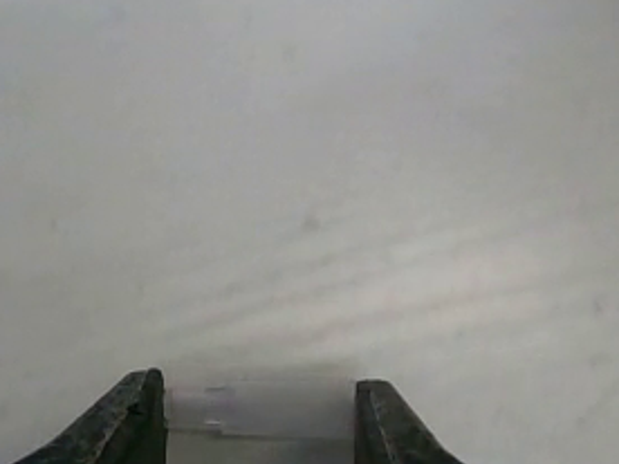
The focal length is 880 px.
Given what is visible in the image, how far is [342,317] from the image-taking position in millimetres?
156

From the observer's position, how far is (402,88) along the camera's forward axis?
166 millimetres

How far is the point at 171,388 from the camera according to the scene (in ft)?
0.497

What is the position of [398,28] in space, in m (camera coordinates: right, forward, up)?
(0.017, 0.169, 0.038)

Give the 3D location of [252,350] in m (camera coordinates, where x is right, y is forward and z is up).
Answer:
(-0.010, 0.154, -0.021)

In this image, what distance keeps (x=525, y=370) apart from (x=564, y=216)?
1.16 inches

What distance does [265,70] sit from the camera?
0.542 ft

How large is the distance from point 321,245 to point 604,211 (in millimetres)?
53

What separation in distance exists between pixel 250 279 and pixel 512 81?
0.062 metres

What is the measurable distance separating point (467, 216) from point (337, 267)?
2.6 centimetres

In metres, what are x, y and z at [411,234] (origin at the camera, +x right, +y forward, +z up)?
(0.018, 0.161, -0.001)

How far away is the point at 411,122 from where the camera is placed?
16.5cm

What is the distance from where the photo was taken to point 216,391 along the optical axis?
152 mm

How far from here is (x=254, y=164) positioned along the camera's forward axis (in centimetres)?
16.1

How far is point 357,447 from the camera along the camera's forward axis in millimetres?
141

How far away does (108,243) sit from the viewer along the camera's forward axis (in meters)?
0.156

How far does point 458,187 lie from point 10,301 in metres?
0.083

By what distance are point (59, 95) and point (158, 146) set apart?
20mm
